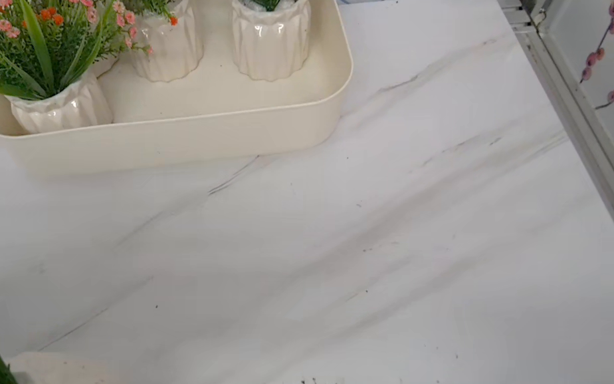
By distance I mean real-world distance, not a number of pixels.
### How far is the spot at pixel (351,309) located from the spot at pixel (260,263)?
about 8.7 cm

### Work out which of the spot at pixel (142,101) and the spot at pixel (142,307) is closer to the camera.
the spot at pixel (142,307)

### What is the distance between the spot at pixel (527,108) and the spot at pixel (142,101), measured point to point?
about 42.0 cm

### Find the depth of the spot at pixel (260,263).
about 40.6 cm

### What's the camera depth reading for the spot at pixel (351,309)?
about 38.9 cm

### What distance separates the spot at pixel (155,194) from the spot at pixel (12,297)?
about 16.1 cm

### Farther one, the spot at pixel (527,108) or the spot at pixel (155,194)?
the spot at pixel (527,108)

### How far is the spot at pixel (12,297) from where the picture was taken?
about 36.7 cm

